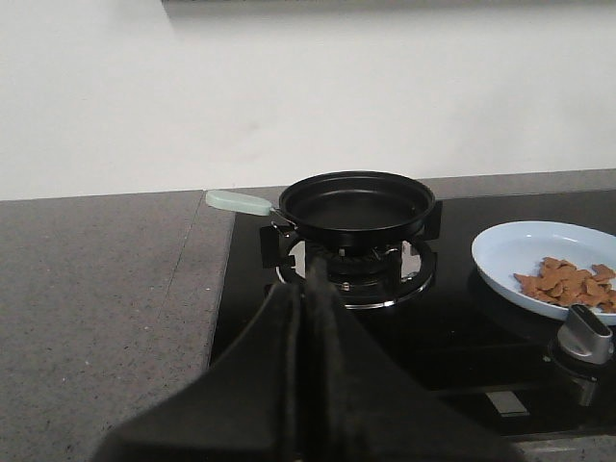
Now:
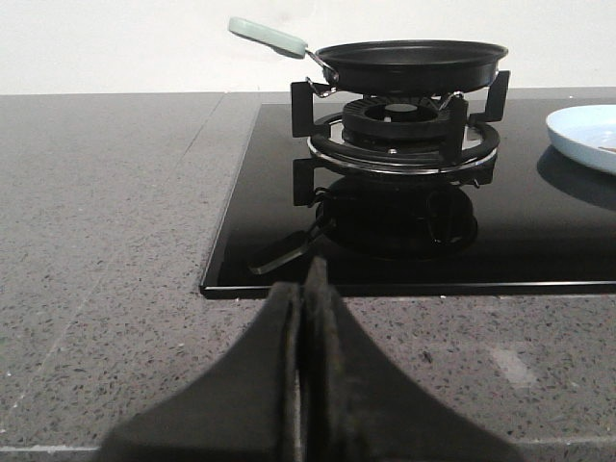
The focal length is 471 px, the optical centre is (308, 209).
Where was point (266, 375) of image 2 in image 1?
on the gripper
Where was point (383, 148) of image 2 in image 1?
[338, 281]
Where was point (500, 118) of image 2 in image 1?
[436, 237]
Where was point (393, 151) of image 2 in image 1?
[346, 286]
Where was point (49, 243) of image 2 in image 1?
[65, 408]
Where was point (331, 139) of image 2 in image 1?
[296, 267]
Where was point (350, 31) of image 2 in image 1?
[312, 135]
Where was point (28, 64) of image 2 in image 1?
[19, 174]
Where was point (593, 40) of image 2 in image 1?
[524, 136]
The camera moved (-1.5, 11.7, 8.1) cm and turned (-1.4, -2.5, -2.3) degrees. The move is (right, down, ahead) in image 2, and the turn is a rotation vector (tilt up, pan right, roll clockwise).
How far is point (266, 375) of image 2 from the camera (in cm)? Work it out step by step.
In image 1: it moves with the camera, so can't triangulate
Depth by eye: about 7.4 cm
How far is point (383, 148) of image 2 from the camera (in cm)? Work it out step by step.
In image 1: (338, 281)
Lens distortion: small
With the camera's turn undone = (338, 281) rotated by (1.4, 2.5, 2.3) degrees = (356, 271)
Parallax in y = 271 - 148 = 123 px
Pixels from centre = 271 - 209 = 62 px
Depth = (focal length * move down - pixels from centre * move ahead) / parallax = (471 * 11.7 - 62 * 8.1) / 123 = (5510.7 - 502.2) / 123 = 5008.5 / 123 = 40.7 cm
